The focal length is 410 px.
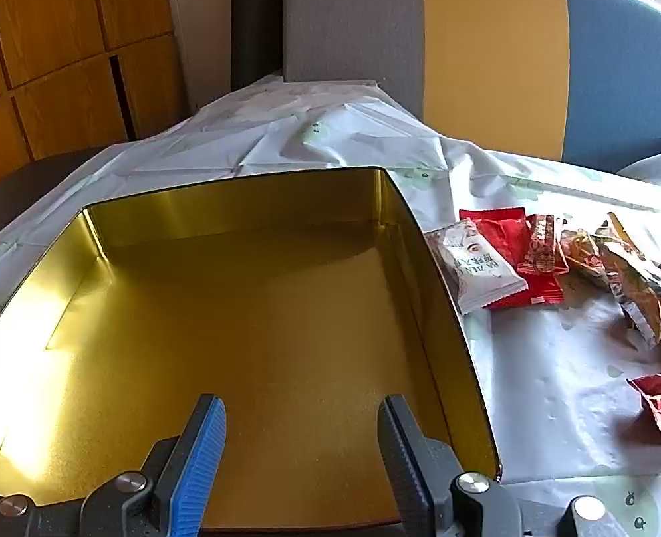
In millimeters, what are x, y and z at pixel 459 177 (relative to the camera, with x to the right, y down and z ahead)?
(138, -97, 413)

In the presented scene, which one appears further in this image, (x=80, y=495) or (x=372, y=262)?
(x=372, y=262)

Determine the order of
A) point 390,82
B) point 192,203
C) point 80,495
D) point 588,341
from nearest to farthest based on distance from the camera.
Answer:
point 80,495 → point 588,341 → point 192,203 → point 390,82

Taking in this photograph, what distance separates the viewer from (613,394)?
0.195 meters

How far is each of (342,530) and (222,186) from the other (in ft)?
0.929

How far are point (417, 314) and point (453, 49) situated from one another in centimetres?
88.7

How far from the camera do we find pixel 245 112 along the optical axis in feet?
2.314

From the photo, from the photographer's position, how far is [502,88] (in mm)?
885

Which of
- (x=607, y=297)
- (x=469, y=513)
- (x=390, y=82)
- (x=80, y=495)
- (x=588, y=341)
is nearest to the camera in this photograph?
(x=469, y=513)

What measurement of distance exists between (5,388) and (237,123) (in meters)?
0.552

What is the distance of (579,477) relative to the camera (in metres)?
0.157

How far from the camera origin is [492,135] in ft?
3.105

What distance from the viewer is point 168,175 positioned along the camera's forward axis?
18.70 inches

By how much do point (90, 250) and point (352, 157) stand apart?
1.002ft

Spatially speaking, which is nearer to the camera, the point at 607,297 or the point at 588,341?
the point at 588,341

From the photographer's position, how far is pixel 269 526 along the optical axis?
155mm

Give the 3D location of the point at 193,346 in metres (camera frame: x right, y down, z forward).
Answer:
(-0.087, 0.049, 0.247)

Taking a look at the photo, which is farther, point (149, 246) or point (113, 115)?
point (113, 115)

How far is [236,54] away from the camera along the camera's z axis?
109.7 centimetres

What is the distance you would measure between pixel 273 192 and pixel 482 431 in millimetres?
257

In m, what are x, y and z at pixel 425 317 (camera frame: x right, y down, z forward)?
(0.055, 0.028, 0.233)

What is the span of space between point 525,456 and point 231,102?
83.8 cm

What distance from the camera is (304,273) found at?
0.983 feet
